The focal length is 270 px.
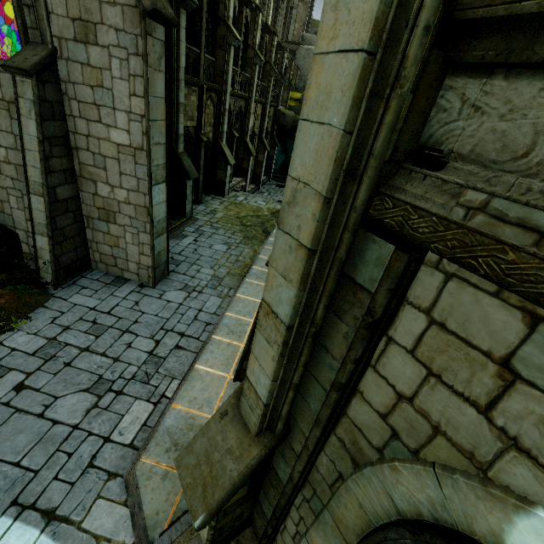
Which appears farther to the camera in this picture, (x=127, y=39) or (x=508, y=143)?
(x=127, y=39)

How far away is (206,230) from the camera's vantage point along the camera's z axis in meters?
14.7

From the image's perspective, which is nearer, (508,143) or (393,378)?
(508,143)

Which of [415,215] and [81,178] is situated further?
[81,178]

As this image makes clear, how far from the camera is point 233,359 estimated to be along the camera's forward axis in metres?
7.30

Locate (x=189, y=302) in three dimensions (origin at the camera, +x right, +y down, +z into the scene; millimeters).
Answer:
(-2846, 1047, 9438)

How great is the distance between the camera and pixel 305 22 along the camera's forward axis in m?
40.6

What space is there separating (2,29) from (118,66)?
3.69m

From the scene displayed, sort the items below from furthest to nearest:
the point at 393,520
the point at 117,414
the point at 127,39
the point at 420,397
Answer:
the point at 127,39 > the point at 117,414 > the point at 393,520 > the point at 420,397

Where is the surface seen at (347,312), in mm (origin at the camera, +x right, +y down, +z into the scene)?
(536, 287, 1937)

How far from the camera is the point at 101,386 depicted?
20.7ft

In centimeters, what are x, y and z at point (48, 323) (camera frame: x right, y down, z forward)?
(-622, 143, 755)

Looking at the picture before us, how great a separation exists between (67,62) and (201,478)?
9.61 m

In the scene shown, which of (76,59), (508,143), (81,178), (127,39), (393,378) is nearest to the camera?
(508,143)

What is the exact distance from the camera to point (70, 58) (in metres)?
6.84

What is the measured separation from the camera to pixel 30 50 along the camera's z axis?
21.7ft

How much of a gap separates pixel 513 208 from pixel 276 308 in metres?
1.52

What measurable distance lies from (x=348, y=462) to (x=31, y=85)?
32.5 feet

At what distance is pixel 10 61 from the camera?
21.0ft

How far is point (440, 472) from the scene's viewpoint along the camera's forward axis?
5.16ft

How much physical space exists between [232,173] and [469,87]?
2311 cm

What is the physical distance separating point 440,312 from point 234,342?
22.7ft

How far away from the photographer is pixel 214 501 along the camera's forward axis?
2850mm
